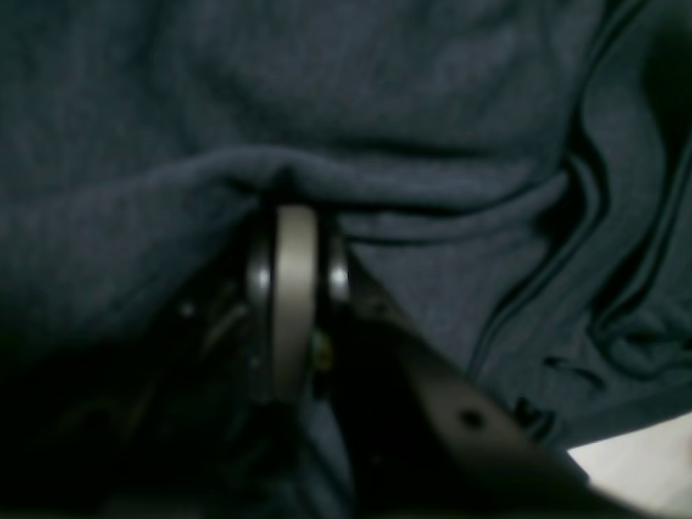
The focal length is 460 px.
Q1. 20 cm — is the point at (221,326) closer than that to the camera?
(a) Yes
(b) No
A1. a

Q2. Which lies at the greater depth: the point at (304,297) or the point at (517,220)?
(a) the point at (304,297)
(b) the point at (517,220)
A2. b

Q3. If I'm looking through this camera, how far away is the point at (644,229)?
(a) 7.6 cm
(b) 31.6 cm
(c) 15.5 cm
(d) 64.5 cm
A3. c

